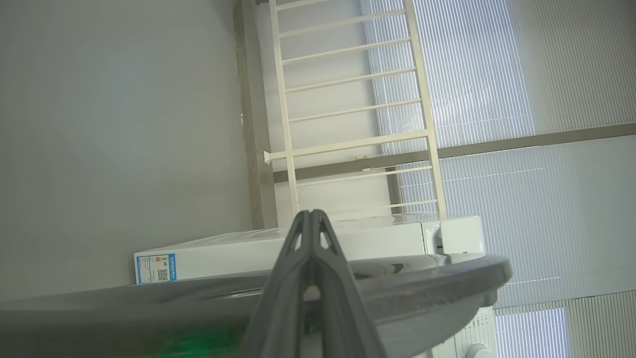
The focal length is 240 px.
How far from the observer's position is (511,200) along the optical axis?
3.882 ft

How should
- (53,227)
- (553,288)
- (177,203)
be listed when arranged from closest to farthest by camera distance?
(53,227)
(177,203)
(553,288)

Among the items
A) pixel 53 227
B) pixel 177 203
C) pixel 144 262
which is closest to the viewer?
pixel 53 227

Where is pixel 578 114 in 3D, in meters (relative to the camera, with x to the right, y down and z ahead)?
(1.328, -0.293, 1.150)

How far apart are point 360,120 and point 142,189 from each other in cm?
100.1

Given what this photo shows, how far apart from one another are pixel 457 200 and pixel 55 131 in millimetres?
1463

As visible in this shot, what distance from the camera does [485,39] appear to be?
4.016 feet

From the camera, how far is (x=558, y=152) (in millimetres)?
1158

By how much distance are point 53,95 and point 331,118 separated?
1060 millimetres

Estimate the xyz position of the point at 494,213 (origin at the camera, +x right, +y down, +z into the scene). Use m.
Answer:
(0.900, 0.206, 1.193)

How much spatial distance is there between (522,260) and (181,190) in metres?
1.55

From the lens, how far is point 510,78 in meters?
1.20

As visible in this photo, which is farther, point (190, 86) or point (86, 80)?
point (190, 86)

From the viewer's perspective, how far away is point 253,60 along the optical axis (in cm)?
131.5

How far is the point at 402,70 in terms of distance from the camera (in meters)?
1.24

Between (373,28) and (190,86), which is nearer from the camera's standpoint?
(190,86)

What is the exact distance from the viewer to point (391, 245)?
1.636ft

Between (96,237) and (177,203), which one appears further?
(177,203)

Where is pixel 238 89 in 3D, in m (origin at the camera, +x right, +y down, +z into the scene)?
(-0.389, -0.427, 1.249)

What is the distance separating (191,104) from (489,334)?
1.05 meters

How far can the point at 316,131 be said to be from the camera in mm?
1328

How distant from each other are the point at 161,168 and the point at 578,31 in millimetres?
2008

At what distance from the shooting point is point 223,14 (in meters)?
1.18
